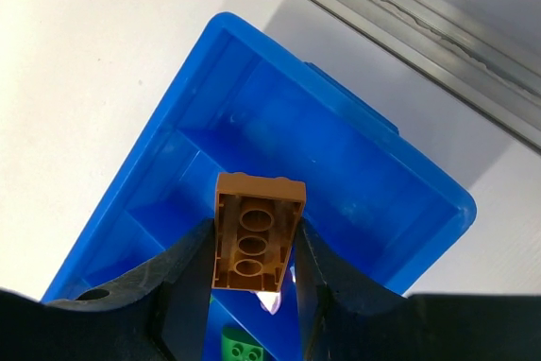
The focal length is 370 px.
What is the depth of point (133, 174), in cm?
27.1
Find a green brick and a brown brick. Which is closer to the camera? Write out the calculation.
Green brick: at (243, 354), depth ~ 32.0 cm
Brown brick: at (256, 232), depth ~ 14.3 cm
Depths: 14.3 < 32.0
Answer: brown brick
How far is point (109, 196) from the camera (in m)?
0.275
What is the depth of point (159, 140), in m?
0.267
